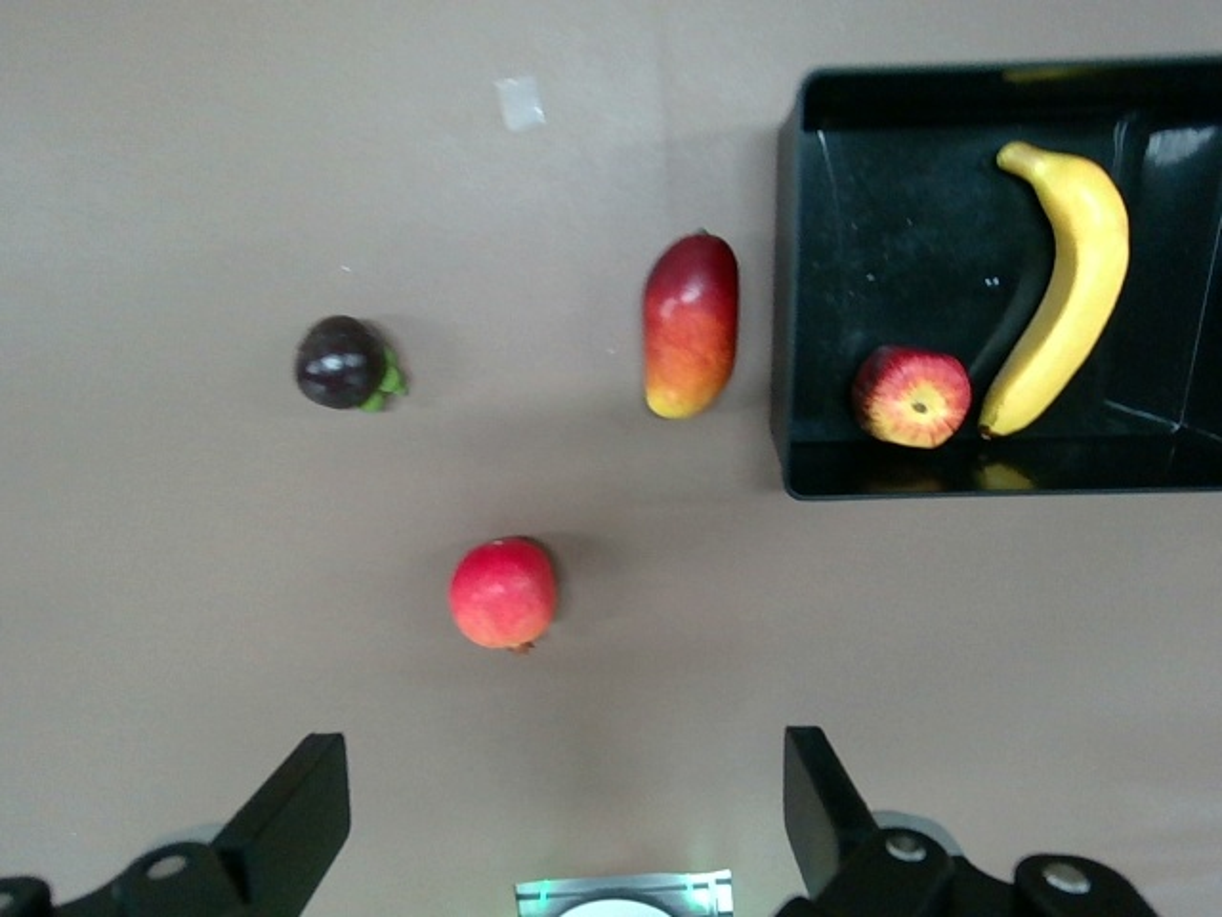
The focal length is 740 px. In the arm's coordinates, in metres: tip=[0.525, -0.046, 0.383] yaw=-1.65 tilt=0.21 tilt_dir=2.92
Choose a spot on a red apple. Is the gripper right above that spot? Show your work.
Red apple: pixel (909, 390)
Where the gripper would land: (618, 393)
Gap right in the image: about 0.189 m
Gap up in the image: about 0.012 m
Image right, in the arm's axes = (cos(yaw), sin(yaw)) = (cos(-1.65), sin(-1.65)) = (-0.079, -0.997)
Image up, in the arm's axes = (-sin(yaw), cos(yaw)) = (0.997, -0.079)
Move = gap right * image right + gap up * image up = 0.189 * (-0.079, -0.997) + 0.012 * (0.997, -0.079) = (-0.003, -0.189) m
New position = tip + move = (0.525, -0.046) + (-0.003, -0.189) = (0.522, -0.235) m
Length of the move = sqrt((-0.003)^2 + (-0.189)^2) = 0.189 m
Lined up (within 0.02 m)? 0.189 >= 0.02, so no
